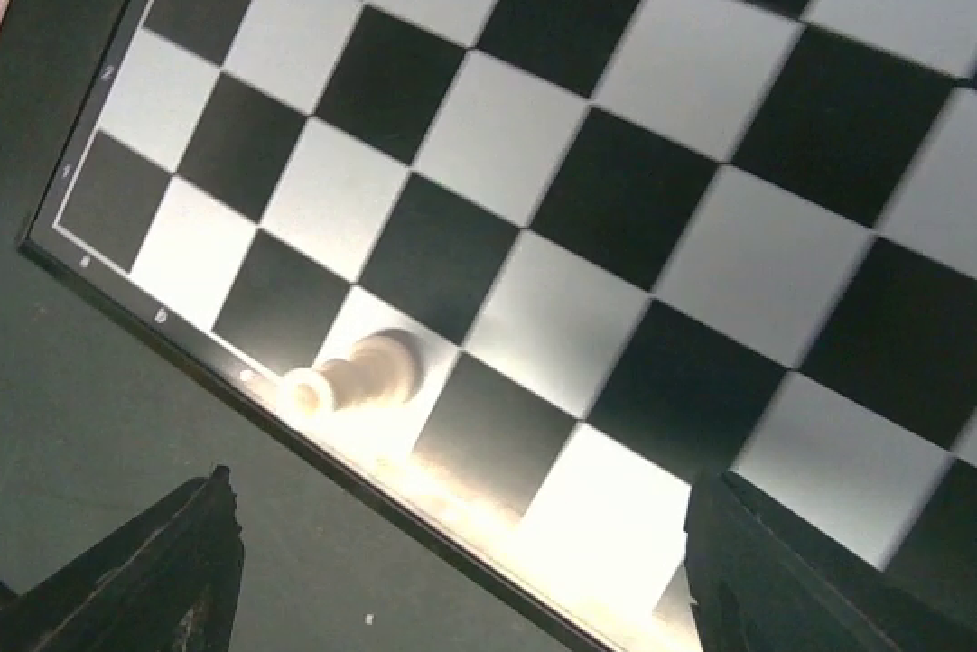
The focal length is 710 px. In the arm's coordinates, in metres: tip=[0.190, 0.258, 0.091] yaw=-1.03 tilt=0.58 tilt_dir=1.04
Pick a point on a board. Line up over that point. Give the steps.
Board: at (643, 120)
Going straight down, the gripper lands at: (550, 427)
Offset right in the picture ≈ 0.022 m
Offset up in the picture ≈ 0.067 m
Picture right, in the arm's axes = (cos(yaw), sin(yaw)) = (cos(-1.03), sin(-1.03)) = (0.515, -0.857)
Picture up, in the arm's axes = (-sin(yaw), cos(yaw)) = (0.857, 0.515)
Move = offset right × picture right + offset up × picture up = 0.022 × (0.515, -0.857) + 0.067 × (0.857, 0.515) = (0.069, 0.016) m
New position = tip + move = (0.190, 0.258) + (0.069, 0.016) = (0.259, 0.274) m
Length of the move = √(0.069² + 0.016²) = 0.071 m
Lined up already (within 0.02 m)? 0.071 ≥ 0.02, so no
